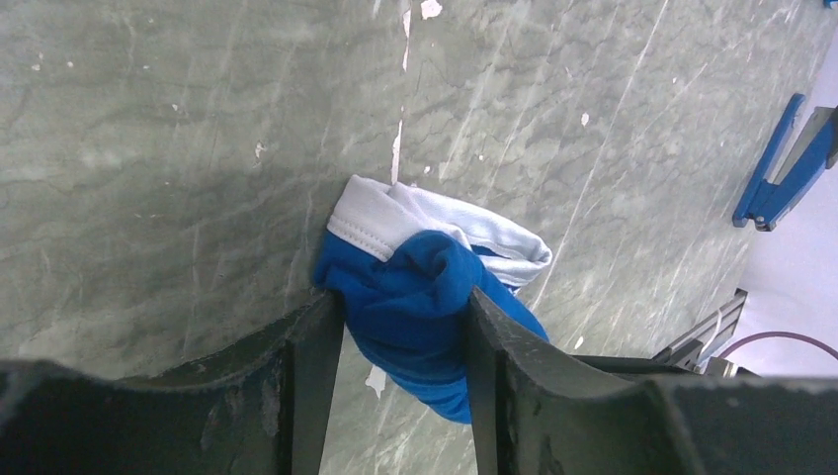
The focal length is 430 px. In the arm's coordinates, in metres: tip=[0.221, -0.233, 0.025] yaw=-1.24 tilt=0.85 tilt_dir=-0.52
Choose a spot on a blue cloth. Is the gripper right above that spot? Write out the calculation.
Blue cloth: at (405, 294)
Where the gripper would land: (400, 290)
Error right in the image ~ -0.010 m
Error up in the image ~ 0.008 m
Image right, in the arm's axes = (cos(yaw), sin(yaw)) = (cos(-1.24), sin(-1.24)) = (0.325, -0.946)
Image up, in the arm's axes = (-sin(yaw), cos(yaw)) = (0.946, 0.325)
Move = error right * image right + error up * image up = -0.010 * (0.325, -0.946) + 0.008 * (0.946, 0.325) = (0.004, 0.012) m
Goal = tip + move = (0.221, -0.233) + (0.004, 0.012) = (0.225, -0.221) m
Distance to move = sqrt(0.004**2 + 0.012**2) = 0.013 m
Lined up (within 0.02 m)? 0.013 < 0.02, so yes
